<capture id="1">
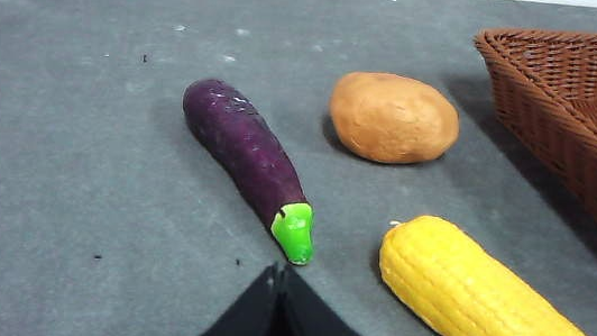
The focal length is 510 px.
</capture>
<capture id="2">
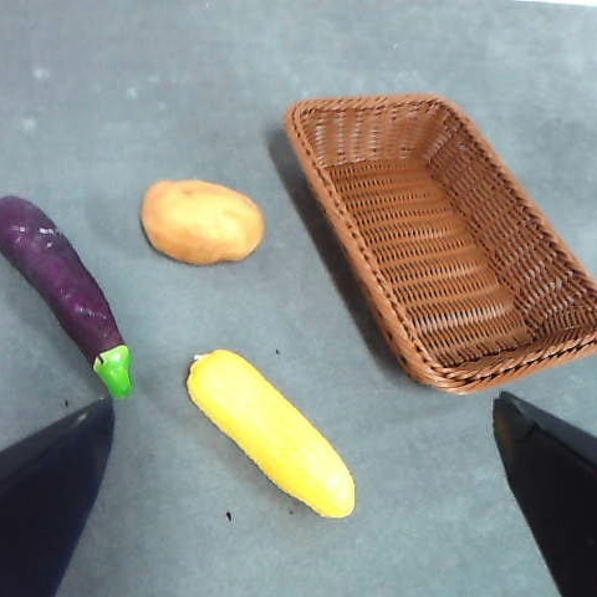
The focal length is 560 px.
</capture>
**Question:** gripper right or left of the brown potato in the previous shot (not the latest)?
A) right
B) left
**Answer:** B)

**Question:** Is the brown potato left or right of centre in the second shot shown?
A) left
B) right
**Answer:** A)

